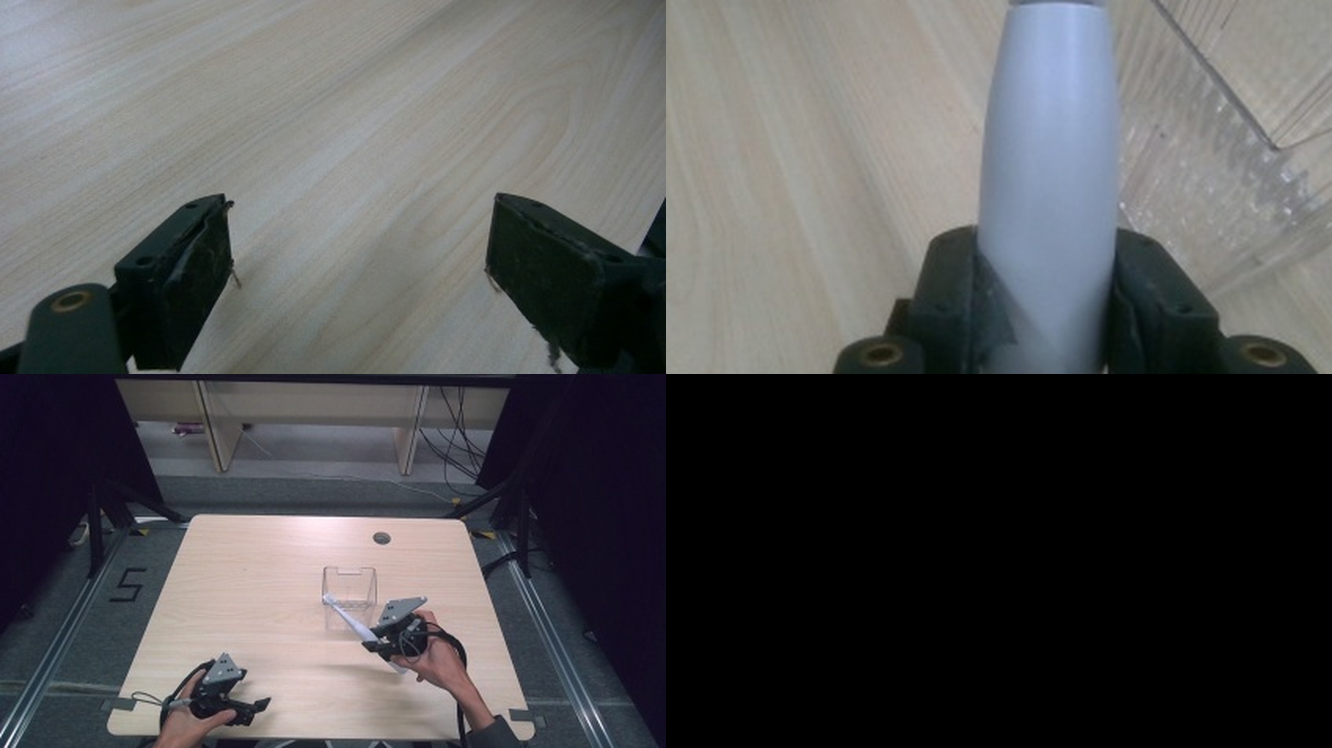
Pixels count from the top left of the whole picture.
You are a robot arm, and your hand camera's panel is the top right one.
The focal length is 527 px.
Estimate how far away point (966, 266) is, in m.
0.086
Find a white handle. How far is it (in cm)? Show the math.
Position in the image: (1048, 172)
Edges: (977, 230), (1113, 238)
Apparent span = sqrt((1113 - 977)^2 + (238 - 230)^2) = 136 px
Actual span: about 2.3 cm
Depth = focal length * actual span / apparent span = 527 * 2.3 / 136 = 8.9 cm
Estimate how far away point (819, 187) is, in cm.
20.6
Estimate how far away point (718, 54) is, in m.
0.229
